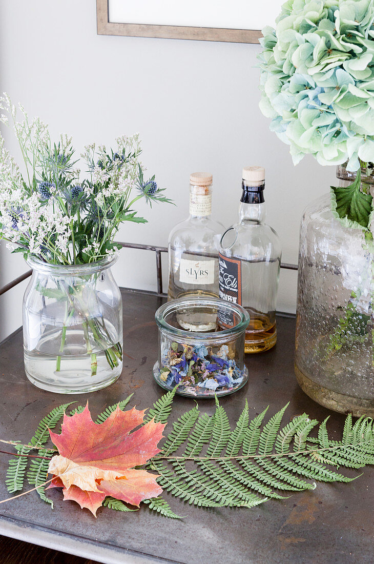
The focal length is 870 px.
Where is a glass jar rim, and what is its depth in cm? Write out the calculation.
Location: (203, 304)
Edges: (154, 316), (249, 321)
Size in pixels = sqrt((249 - 154)**2 + (321 - 316)**2) = 95 px
True size ~ 12.7 cm
Depth = focal length * true size / size in pixels = 870 * 12.7 / 95 = 116.3 cm
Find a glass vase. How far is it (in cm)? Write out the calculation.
Location: (73, 326)
Edges: (73, 265), (73, 393)
Size in pixels = 393 - 265 = 128 px
True size ~ 16.9 cm
Depth = focal length * true size / size in pixels = 870 * 16.9 / 128 = 114.9 cm
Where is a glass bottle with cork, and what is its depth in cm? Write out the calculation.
Location: (251, 263)
Edges: (248, 166), (256, 350)
Size in pixels = sqrt((256 - 248)**2 + (350 - 166)**2) = 184 px
True size ~ 26.7 cm
Depth = focal length * true size / size in pixels = 870 * 26.7 / 184 = 126.2 cm
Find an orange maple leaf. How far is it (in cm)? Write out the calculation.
Location: (105, 458)
Edges: (48, 468), (158, 448)
Size in pixels = sqrt((158 - 48)**2 + (468 - 448)**2) = 112 px
True size ~ 12.8 cm
Depth = focal length * true size / size in pixels = 870 * 12.8 / 112 = 99.4 cm
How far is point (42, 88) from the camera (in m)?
1.429
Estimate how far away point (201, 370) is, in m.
1.151
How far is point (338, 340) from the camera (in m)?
1.106
